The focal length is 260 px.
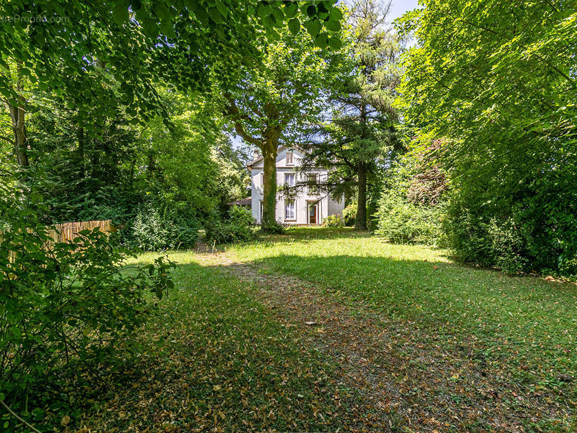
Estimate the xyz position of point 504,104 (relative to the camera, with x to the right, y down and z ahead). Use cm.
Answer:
(493, -253, 568)

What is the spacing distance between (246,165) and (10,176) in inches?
1225

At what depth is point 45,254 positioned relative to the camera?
221 centimetres

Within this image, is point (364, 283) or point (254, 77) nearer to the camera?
point (364, 283)

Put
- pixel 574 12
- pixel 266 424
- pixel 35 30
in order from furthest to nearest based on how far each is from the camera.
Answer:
pixel 574 12 → pixel 35 30 → pixel 266 424

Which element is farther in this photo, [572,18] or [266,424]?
[572,18]

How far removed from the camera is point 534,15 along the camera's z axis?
17.9ft

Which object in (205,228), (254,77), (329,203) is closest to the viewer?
(254,77)

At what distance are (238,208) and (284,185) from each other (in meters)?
6.73

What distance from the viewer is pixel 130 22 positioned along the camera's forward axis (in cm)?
381

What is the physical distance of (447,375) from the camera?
298cm

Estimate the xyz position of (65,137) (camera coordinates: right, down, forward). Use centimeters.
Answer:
(-961, -340, 1171)

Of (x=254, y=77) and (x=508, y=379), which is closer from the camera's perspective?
(x=508, y=379)

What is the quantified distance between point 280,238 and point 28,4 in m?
12.8

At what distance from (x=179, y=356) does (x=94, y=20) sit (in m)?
4.17

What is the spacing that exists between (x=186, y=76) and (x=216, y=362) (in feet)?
13.6

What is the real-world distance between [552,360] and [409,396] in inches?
84.2

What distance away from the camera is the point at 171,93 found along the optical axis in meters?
12.5

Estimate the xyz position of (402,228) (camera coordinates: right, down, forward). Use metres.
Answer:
(5.89, 0.63, 13.08)

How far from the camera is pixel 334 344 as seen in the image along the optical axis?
3647 millimetres

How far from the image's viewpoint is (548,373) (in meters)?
2.94

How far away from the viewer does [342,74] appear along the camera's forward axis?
15.0m

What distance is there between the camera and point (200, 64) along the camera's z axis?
4.09 m
